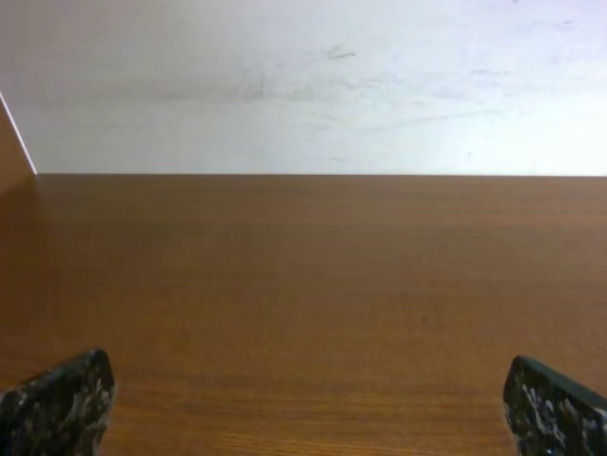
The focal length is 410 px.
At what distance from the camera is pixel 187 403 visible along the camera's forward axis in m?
0.291

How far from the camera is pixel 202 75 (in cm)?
58.3

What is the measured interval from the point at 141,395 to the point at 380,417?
17.1 cm

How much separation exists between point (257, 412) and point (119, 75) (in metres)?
0.524

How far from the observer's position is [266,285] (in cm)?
40.3

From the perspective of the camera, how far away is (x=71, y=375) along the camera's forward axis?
0.079m

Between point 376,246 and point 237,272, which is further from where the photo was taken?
point 376,246

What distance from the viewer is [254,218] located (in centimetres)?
52.1

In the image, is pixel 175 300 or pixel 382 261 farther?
pixel 382 261

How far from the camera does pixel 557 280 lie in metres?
0.381

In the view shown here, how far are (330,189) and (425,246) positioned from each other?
0.600 ft

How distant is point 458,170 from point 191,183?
402 millimetres

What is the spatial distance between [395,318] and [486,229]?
0.192 m

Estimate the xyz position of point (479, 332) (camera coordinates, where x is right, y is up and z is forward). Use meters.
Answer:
(0.145, -0.086, 0.331)

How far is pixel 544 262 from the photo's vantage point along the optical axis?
15.97 inches

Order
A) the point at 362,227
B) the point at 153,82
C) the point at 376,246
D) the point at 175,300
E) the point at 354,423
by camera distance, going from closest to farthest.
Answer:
the point at 354,423
the point at 175,300
the point at 376,246
the point at 362,227
the point at 153,82

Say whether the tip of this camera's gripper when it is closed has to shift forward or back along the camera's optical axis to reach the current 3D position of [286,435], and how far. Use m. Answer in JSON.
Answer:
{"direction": "forward", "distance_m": 0.170}

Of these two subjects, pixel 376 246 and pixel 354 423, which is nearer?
pixel 354 423

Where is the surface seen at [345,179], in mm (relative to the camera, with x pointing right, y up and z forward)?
(64, 72, 611)

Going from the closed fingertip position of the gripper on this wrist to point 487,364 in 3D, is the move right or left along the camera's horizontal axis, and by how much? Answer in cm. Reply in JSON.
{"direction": "right", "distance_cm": 13.6}

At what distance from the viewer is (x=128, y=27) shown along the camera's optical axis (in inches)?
22.15

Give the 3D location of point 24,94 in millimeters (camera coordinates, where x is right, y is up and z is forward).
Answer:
(-423, 203, 633)

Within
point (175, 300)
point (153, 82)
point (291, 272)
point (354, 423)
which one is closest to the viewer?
point (354, 423)

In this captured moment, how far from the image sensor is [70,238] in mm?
507

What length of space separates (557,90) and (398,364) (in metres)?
0.443

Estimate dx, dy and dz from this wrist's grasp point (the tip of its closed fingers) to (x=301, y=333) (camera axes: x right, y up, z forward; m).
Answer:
(-0.004, -0.054, 0.248)

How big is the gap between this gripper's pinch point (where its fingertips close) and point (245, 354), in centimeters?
24.6
